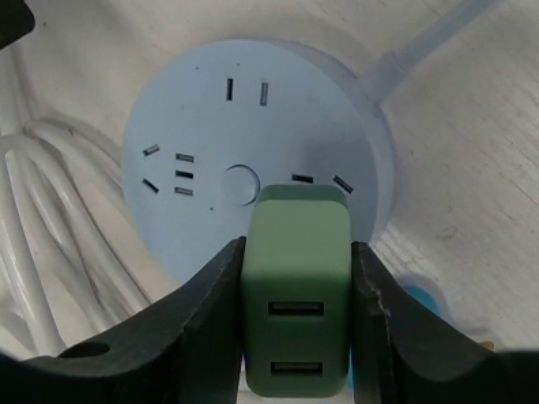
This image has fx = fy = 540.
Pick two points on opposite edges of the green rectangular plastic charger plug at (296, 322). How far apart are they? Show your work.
Physical span ~ 5.5 cm
Edge pixels: (296, 187), (296, 396)
Span in the image = 396 - 187 = 209 px
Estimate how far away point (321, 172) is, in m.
0.179
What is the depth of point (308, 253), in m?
0.125
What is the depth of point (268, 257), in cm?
12.3
